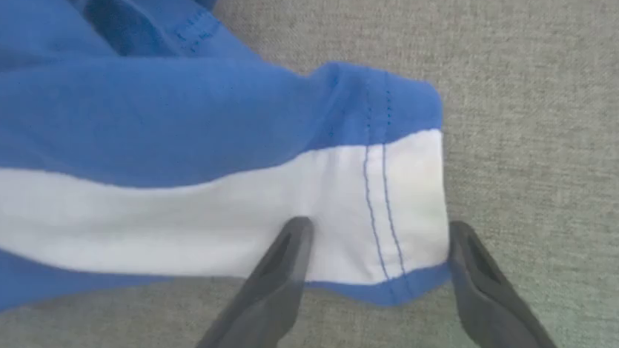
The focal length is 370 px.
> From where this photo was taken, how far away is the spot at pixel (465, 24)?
97 millimeters
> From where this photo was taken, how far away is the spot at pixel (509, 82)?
93 millimeters
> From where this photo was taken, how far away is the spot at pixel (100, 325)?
127 millimeters
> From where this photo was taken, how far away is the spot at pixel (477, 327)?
74 millimeters
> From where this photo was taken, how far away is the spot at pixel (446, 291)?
95 millimeters
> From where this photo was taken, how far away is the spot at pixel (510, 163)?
91 millimeters
